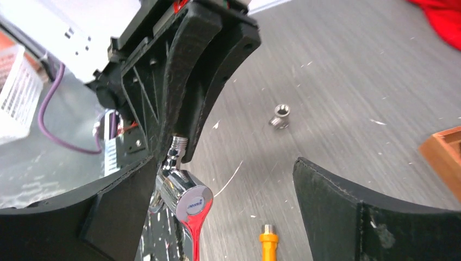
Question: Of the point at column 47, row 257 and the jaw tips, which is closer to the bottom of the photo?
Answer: The point at column 47, row 257

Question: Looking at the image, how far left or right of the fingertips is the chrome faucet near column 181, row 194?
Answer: Left: 2.7 cm

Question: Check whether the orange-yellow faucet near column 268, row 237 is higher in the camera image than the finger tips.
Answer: No

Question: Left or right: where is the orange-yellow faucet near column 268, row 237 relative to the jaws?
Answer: Right

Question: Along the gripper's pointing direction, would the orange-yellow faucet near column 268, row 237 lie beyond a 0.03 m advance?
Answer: No

